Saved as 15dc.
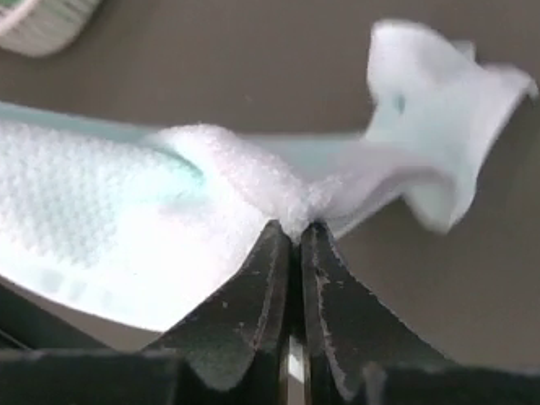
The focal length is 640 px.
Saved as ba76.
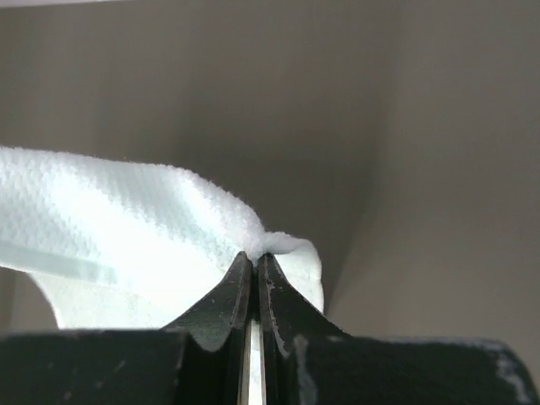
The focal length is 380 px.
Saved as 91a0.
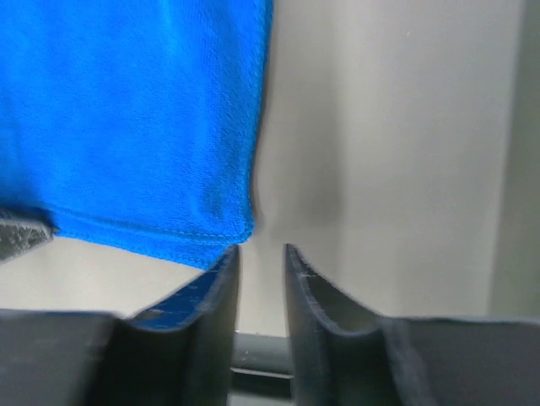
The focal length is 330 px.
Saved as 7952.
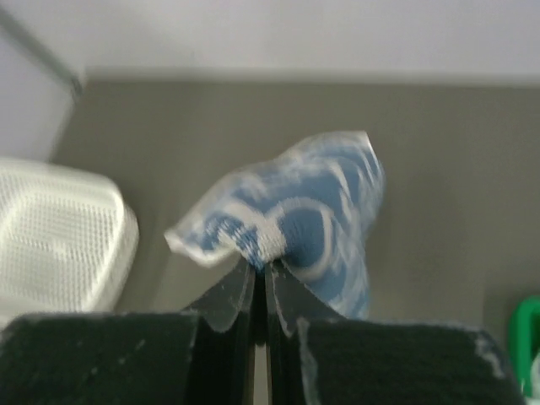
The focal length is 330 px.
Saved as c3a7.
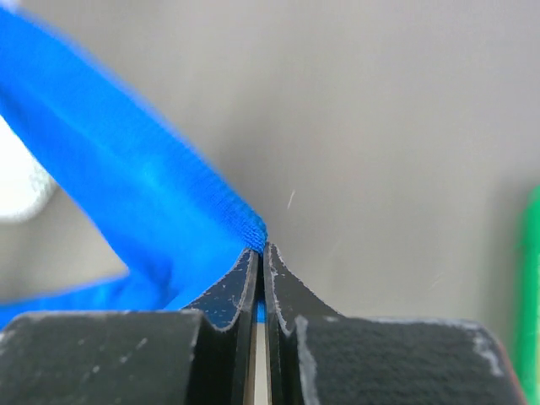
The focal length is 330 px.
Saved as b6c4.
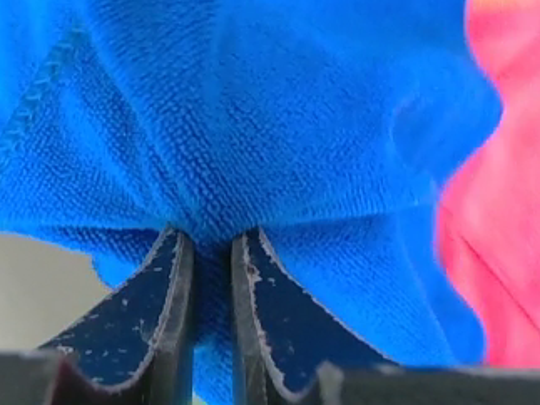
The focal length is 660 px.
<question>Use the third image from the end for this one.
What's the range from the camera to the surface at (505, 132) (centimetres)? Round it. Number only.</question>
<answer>48</answer>
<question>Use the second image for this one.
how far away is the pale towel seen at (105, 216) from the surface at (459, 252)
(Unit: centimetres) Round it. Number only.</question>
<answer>21</answer>
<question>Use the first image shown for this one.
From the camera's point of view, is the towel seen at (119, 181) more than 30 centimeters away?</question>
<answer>Nope</answer>
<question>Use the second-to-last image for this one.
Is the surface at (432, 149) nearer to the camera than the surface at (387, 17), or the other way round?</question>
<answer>surface at (432, 149)</answer>
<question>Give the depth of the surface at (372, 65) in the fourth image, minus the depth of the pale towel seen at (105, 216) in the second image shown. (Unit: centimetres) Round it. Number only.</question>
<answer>38</answer>
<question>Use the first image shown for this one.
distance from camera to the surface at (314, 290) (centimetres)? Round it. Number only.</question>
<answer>10</answer>
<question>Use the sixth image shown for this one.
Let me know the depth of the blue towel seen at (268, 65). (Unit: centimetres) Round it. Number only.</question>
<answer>14</answer>
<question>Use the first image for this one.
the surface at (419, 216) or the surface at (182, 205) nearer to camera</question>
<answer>surface at (182, 205)</answer>
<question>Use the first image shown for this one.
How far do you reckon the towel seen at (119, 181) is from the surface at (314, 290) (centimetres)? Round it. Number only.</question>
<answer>10</answer>
